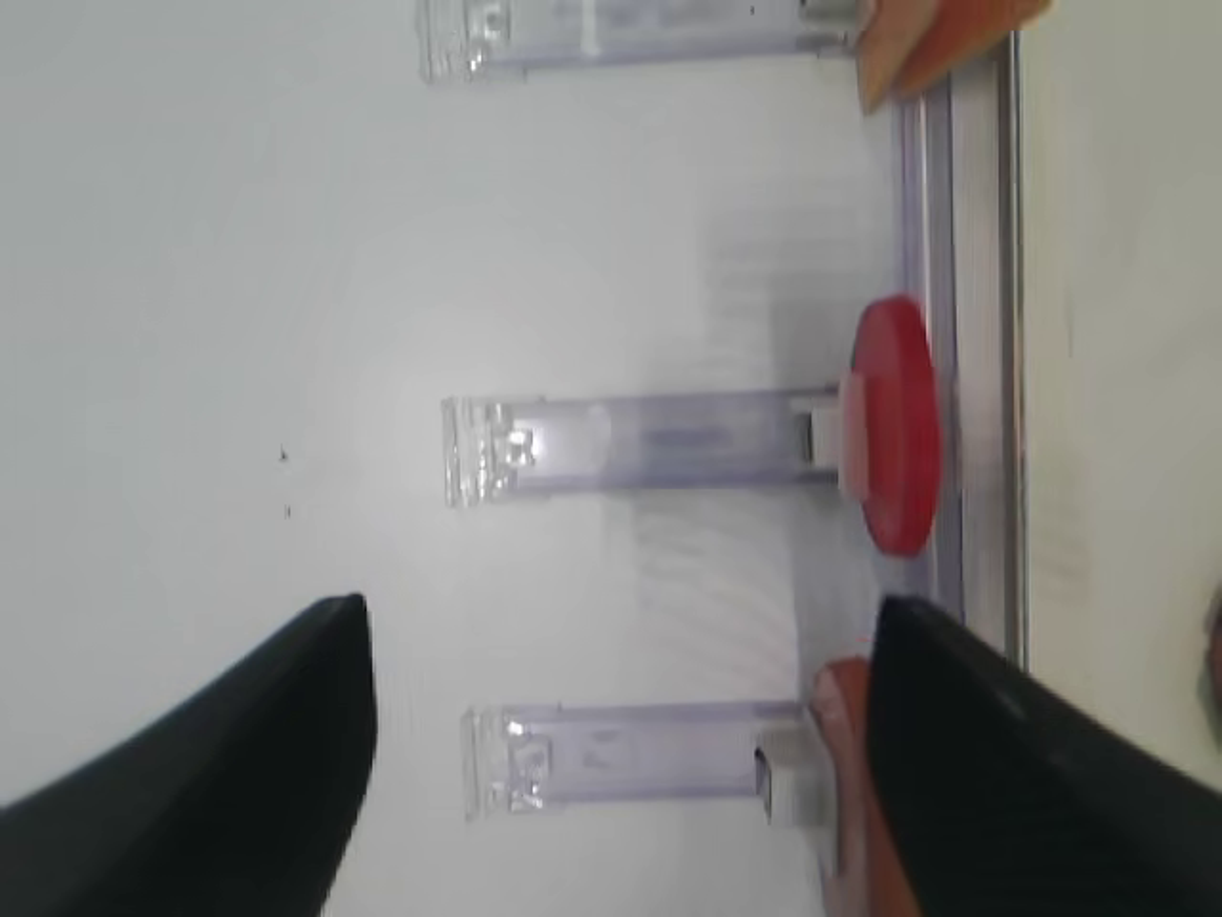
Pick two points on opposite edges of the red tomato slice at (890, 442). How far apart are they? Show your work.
Real span ≈ 7.8 cm
Edge pixels: (890, 297), (890, 554)
Apparent span = 554 − 297 = 257 px
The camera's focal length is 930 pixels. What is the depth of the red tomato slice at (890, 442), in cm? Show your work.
Distance = focal length × real span / apparent span = 930 × 7.8 / 257 = 28.2 cm
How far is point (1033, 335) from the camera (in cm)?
33.7
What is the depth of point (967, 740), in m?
0.090
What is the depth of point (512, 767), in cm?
35.2
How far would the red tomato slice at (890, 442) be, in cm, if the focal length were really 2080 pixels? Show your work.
Distance = focal length × real span / apparent span = 2080 × 7.8 / 257 = 63.1 cm
